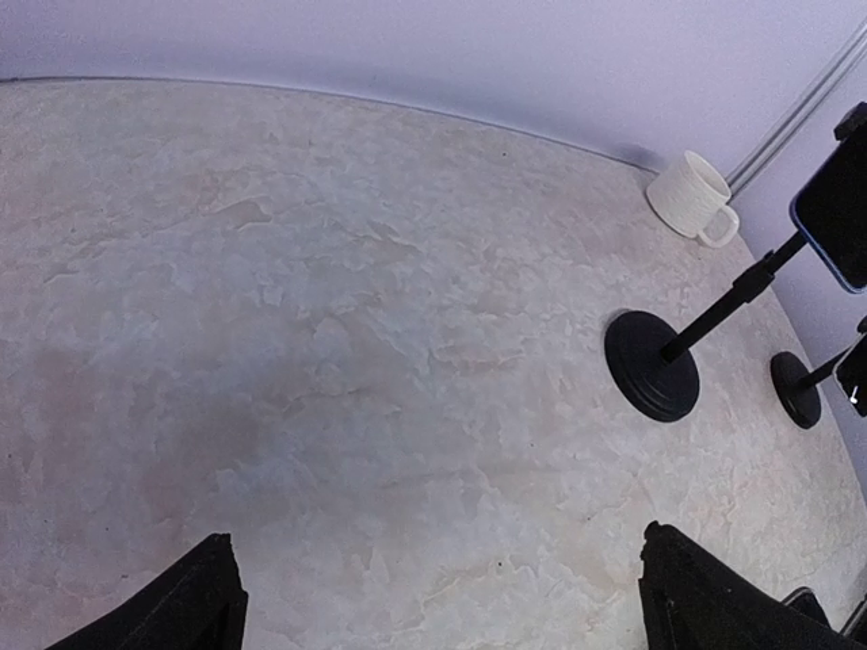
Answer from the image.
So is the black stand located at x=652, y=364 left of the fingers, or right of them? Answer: right
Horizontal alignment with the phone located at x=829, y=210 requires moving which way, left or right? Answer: right
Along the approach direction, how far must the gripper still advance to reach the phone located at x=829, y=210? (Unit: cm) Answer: 14.9 cm
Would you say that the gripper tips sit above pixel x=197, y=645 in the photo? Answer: yes
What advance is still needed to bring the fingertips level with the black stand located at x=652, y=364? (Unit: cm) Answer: 27.5 cm
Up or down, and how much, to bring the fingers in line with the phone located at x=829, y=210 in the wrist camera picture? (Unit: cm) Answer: 5.7 cm up
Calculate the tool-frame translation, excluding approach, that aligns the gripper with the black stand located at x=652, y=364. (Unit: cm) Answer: 19.2 cm right, 11.7 cm down
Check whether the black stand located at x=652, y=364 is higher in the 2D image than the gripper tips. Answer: yes
